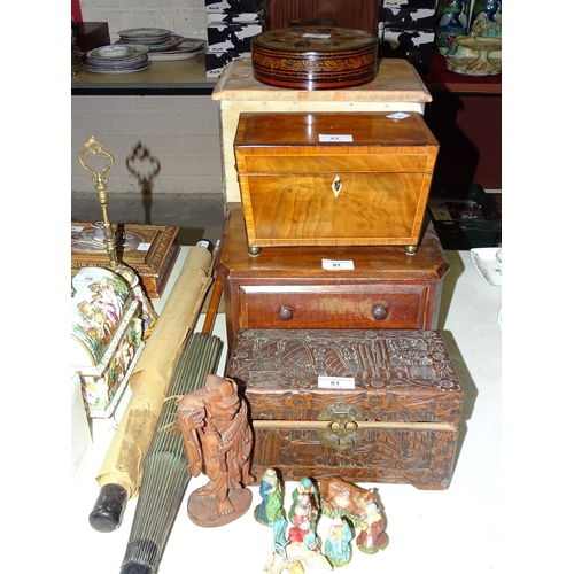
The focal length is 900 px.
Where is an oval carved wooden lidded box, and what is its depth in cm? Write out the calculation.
Pixel: (315, 57)
Opposite edges: (251, 57), (375, 57)
Span in the image = 375 - 251 = 124 px
Real span ~ 19.6 cm
Distance = focal length * real span / span in the image = 900 * 19.6 / 124 = 142.3 cm
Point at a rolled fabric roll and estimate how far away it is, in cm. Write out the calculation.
Pixel: (149, 388)
Opposite edges: (99, 530), (202, 248)
Span in the image = sqrt((202 - 99)**2 + (530 - 248)**2) = 300 px
Real span ~ 45.5 cm
Distance = focal length * real span / span in the image = 900 * 45.5 / 300 = 136.5 cm
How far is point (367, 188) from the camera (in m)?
1.35
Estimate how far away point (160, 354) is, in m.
1.41
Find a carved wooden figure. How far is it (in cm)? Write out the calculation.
Pixel: (217, 450)
Opposite edges: (212, 374), (222, 525)
Span in the image = sqrt((222 - 212)**2 + (525 - 374)**2) = 151 px
Real span ~ 19.6 cm
Distance = focal length * real span / span in the image = 900 * 19.6 / 151 = 116.8 cm
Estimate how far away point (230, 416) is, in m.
1.15
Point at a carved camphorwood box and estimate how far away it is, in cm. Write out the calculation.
Pixel: (351, 403)
Opposite edges: (227, 373), (457, 426)
Span in the image = sqrt((457 - 227)**2 + (426 - 373)**2) = 236 px
Real span ~ 32.4 cm
Distance = focal length * real span / span in the image = 900 * 32.4 / 236 = 123.6 cm
